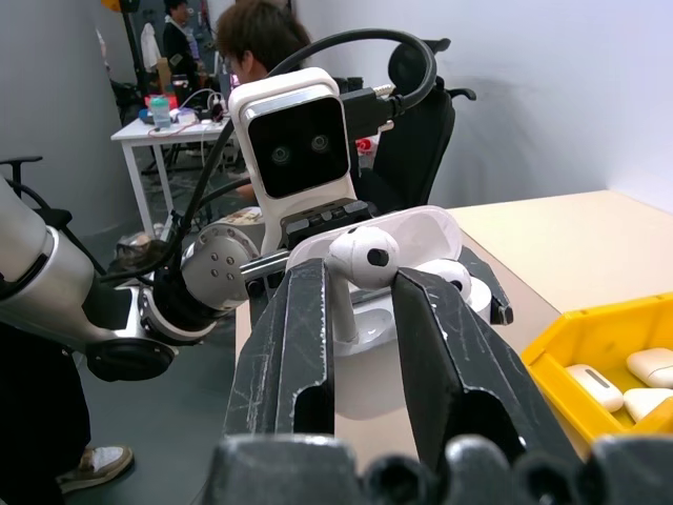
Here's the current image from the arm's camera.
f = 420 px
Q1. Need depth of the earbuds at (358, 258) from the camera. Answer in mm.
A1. Approx. 100 millimetres.

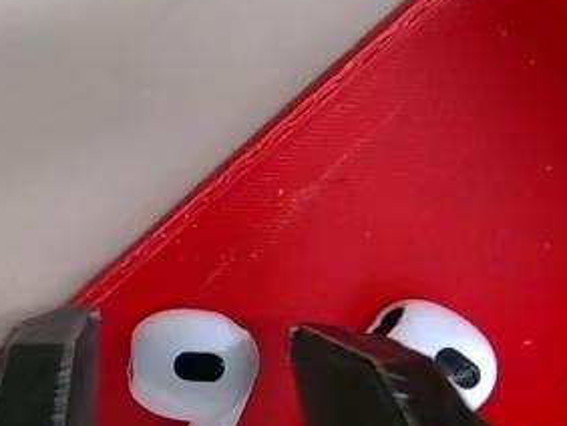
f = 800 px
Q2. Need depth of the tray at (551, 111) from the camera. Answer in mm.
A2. Approx. 114 millimetres.

